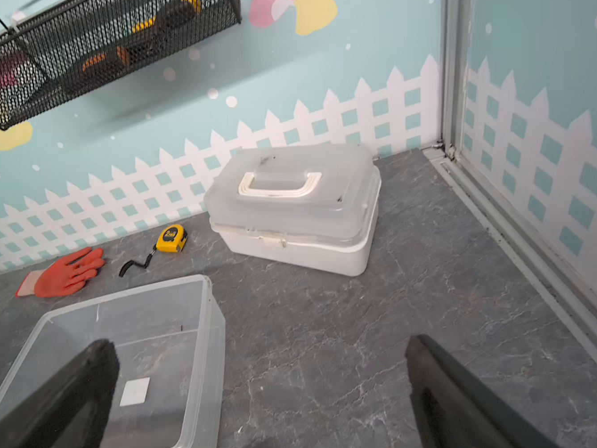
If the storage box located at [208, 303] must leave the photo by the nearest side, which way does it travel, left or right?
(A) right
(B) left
(B) left

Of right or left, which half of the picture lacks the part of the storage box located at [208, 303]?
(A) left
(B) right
(B) right

